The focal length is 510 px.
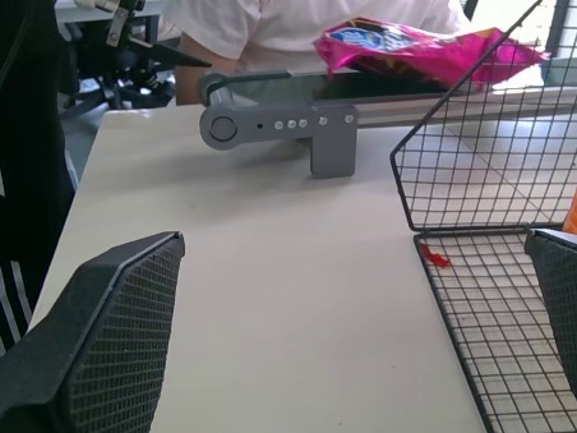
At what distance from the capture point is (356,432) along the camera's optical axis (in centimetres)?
25.1

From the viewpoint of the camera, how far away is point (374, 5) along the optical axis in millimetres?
821

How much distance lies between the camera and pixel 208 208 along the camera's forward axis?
0.437 m

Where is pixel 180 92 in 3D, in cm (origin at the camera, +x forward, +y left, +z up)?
(77.5, 16.3, 18.9)

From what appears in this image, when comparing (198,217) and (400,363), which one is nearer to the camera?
(400,363)

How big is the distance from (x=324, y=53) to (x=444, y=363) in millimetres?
287

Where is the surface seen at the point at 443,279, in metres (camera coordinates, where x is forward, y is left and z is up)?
(0.350, -0.109, -0.044)

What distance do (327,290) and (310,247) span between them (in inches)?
2.02

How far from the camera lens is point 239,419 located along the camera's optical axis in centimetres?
26.0

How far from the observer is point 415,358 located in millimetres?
290

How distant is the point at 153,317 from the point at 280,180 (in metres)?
0.395

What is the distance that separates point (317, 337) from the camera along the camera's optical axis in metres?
0.307

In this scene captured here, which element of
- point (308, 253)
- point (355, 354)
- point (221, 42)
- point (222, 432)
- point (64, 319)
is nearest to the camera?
point (64, 319)

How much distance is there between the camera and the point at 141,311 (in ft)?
0.254

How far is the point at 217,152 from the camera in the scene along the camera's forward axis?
543 millimetres

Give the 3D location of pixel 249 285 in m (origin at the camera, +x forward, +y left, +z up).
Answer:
(0.349, 0.026, -0.047)

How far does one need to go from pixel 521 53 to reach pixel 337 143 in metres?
0.184

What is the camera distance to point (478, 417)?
10.07 inches

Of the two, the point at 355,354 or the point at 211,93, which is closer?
the point at 355,354

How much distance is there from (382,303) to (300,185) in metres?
0.169

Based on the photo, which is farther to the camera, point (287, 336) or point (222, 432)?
point (287, 336)

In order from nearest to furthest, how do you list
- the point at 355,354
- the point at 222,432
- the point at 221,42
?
1. the point at 222,432
2. the point at 355,354
3. the point at 221,42

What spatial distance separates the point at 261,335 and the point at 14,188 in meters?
0.572
